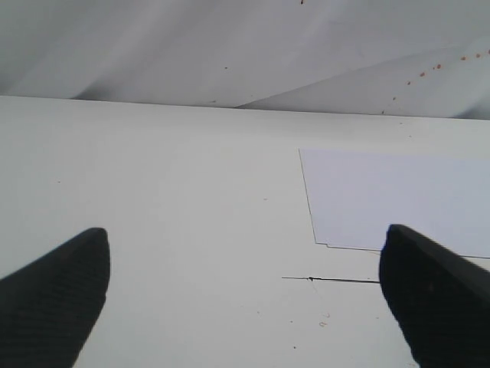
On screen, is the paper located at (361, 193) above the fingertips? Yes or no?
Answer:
yes
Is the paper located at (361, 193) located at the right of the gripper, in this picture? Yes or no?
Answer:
yes
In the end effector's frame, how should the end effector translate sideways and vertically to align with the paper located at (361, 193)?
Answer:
15.1 cm to the right / 13.2 cm down
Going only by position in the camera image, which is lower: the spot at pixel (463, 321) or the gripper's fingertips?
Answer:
the spot at pixel (463, 321)
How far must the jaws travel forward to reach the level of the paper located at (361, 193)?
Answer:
~34.5 cm
